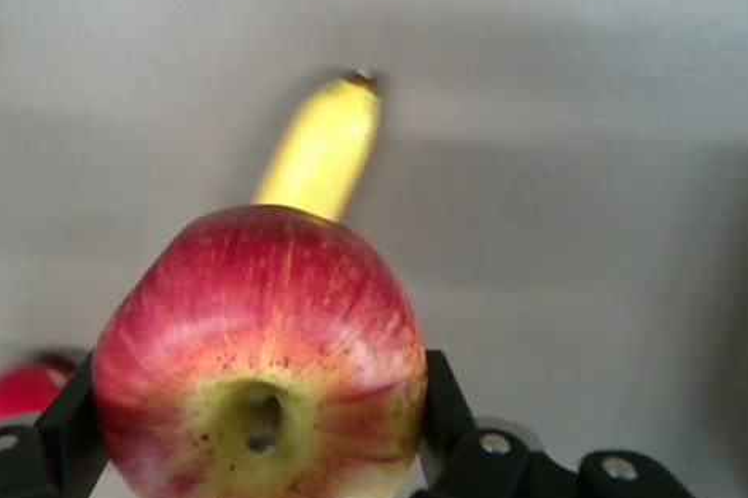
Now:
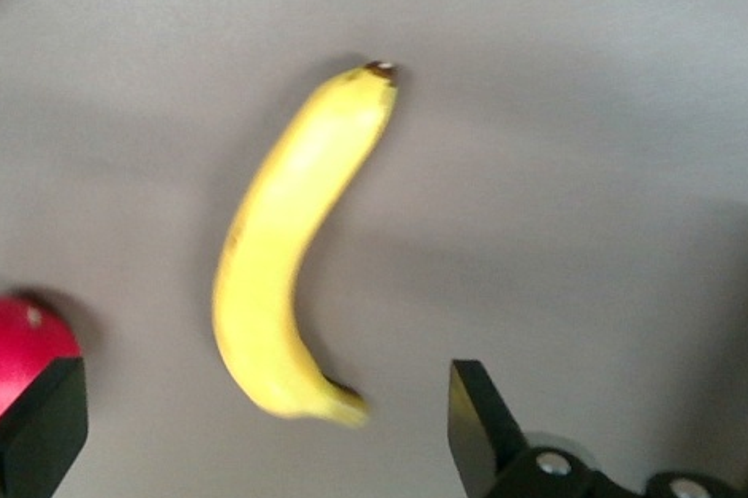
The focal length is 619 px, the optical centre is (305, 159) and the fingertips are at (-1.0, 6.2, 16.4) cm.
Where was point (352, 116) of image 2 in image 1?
[341, 129]
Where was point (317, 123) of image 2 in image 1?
[308, 141]
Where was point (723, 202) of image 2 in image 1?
[715, 149]
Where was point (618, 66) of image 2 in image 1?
[586, 37]
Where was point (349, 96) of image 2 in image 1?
[335, 110]
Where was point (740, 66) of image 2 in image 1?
[705, 18]
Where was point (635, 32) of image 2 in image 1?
[597, 2]
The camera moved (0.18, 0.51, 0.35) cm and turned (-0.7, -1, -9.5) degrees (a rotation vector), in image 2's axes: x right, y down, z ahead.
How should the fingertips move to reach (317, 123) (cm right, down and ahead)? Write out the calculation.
In image 1: (308, 141)
Lens distortion: small
With the camera's turn undone = (308, 141) rotated by (0.7, 1, 9.5) degrees = (322, 135)
Parallax in y = 135 - 123 = 12 px
Pixels from centre = 135 - 159 = -24 px
Depth = (focal length * move down - pixels from centre * move ahead) / parallax = (619 * 0.51 - (-24) * 0.35) / 12 = (315.69 - (-8.4)) / 12 = 324.09 / 12 = 27.0 cm
Right of the camera = (x - centre x) * depth / focal length = (317 - 305) * 27.0 / 619 = 0.5 cm
Down from the camera = (y - centre y) * depth / focal length = (123 - 159) * 27.0 / 619 = -1.6 cm
From the fingertips = (right, down, depth) - fingertips = (0.5, -1.6, 27.0) - (-1.0, 6.2, 16.4) = (1.5, -7.8, 10.6) cm
If I closed now, would that point be between the fingertips? no
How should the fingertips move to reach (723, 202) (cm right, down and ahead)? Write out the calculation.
In image 1: (715, 149)
Lens distortion: small
With the camera's turn undone = (715, 149) rotated by (0.7, 1, 9.5) degrees = (727, 211)
Parallax in y = 211 - 202 = 9 px, too small to triangulate
Depth by eye: about 29.8 cm
Right of the camera: about 20.3 cm
Down from the camera: about 2.1 cm
From the fingertips = (right, down, depth) - fingertips = (20.3, 2.1, 29.8) - (-1.0, 6.2, 16.4) = (21.3, -4.1, 13.4) cm
If I closed now, would that point be between the fingertips? no
